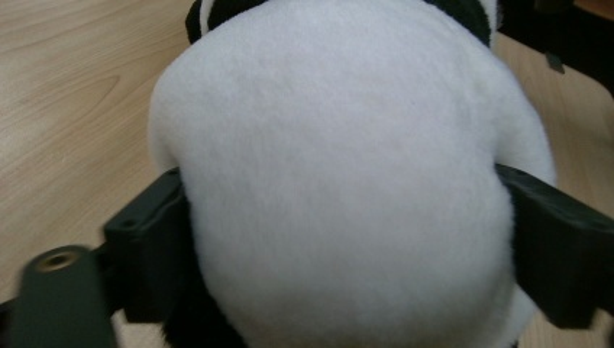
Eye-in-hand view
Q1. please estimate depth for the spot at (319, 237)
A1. 0.062 m

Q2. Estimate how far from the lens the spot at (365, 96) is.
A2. 0.067 m

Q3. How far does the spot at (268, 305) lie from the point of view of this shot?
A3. 0.066 m

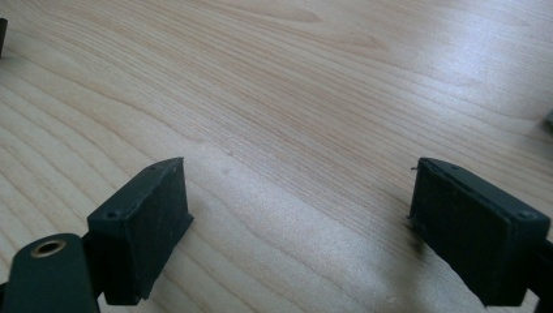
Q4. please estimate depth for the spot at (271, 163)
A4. 0.111 m

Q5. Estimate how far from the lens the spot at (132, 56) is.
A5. 0.140 m

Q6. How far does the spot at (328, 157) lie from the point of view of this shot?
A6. 0.113 m

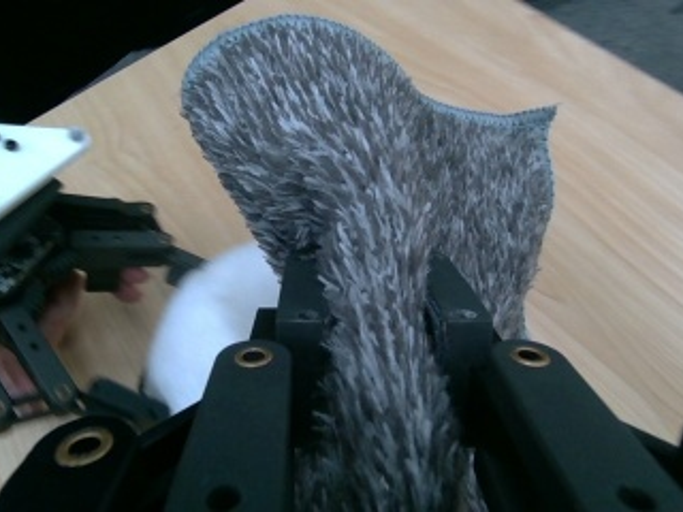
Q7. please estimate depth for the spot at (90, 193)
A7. 0.362 m

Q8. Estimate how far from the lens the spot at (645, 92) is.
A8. 0.349 m

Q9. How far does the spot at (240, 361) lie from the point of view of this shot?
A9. 0.070 m

